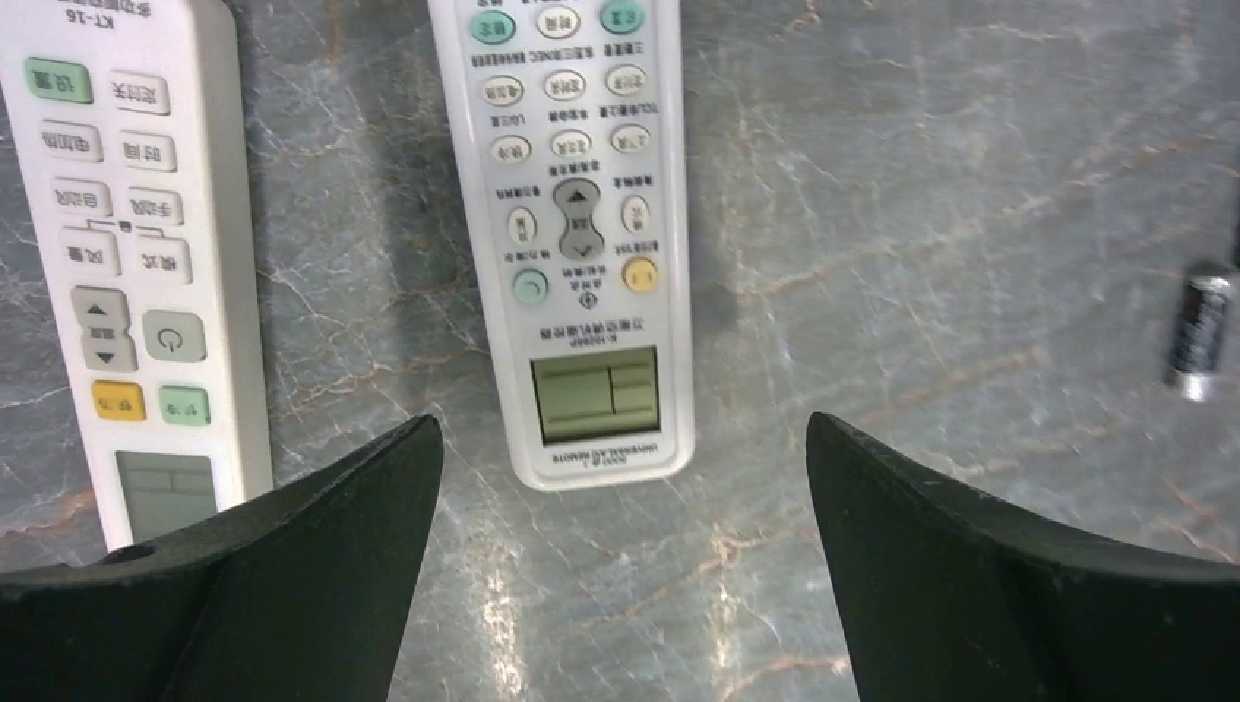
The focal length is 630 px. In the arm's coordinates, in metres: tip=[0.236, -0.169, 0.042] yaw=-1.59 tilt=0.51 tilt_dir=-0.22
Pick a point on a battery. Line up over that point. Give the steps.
Battery: at (1207, 277)
Where the gripper would land: (617, 409)
Error right in the picture ≈ 0.182 m
Error up in the picture ≈ 0.022 m
Picture right, in the arm's axes = (cos(yaw), sin(yaw)) = (cos(-1.59), sin(-1.59)) = (-0.019, -1.000)
Picture up, in the arm's axes = (-sin(yaw), cos(yaw)) = (1.000, -0.019)
Move = error right · picture right + error up · picture up = 0.182 · (-0.019, -1.000) + 0.022 · (1.000, -0.019) = (0.019, -0.182) m
Target = tip + move = (0.236, -0.169) + (0.019, -0.182) = (0.255, -0.351) m
Distance to move = √(0.019² + (-0.182)²) = 0.183 m
Already lined up (within 0.02 m)? 0.183 ≥ 0.02, so no
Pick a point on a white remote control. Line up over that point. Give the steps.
White remote control: at (117, 66)
Where the gripper would land: (617, 409)
Error right in the picture ≈ -0.095 m
Error up in the picture ≈ 0.079 m
Picture right, in the arm's axes = (cos(yaw), sin(yaw)) = (cos(-1.59), sin(-1.59)) = (-0.019, -1.000)
Picture up, in the arm's axes = (-sin(yaw), cos(yaw)) = (1.000, -0.019)
Move = error right · picture right + error up · picture up = -0.095 · (-0.019, -1.000) + 0.079 · (1.000, -0.019) = (0.081, 0.093) m
Target = tip + move = (0.236, -0.169) + (0.081, 0.093) = (0.317, -0.076) m
Distance to move = √(0.081² + 0.093²) = 0.123 m
Already lined up (within 0.02 m)? 0.123 ≥ 0.02, so no
